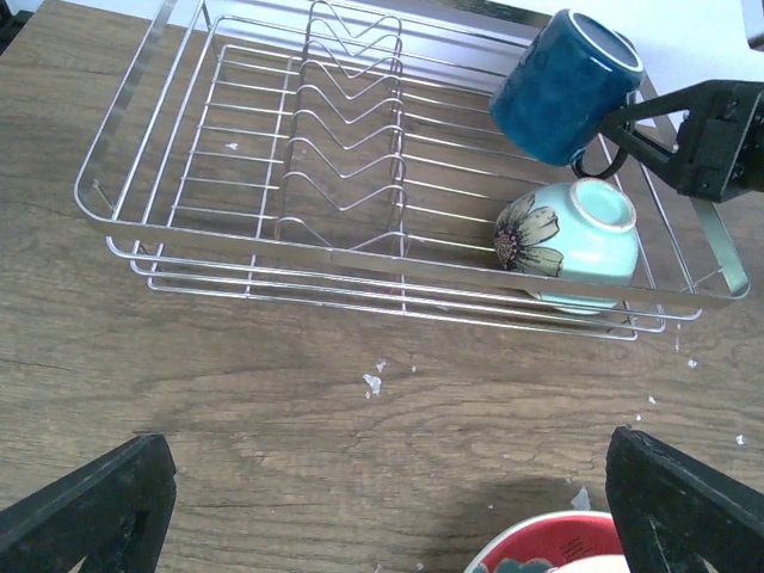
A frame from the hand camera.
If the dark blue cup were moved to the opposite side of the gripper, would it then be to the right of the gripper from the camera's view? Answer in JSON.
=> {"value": "no"}
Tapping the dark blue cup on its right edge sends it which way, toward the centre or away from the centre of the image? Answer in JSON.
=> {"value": "toward the centre"}
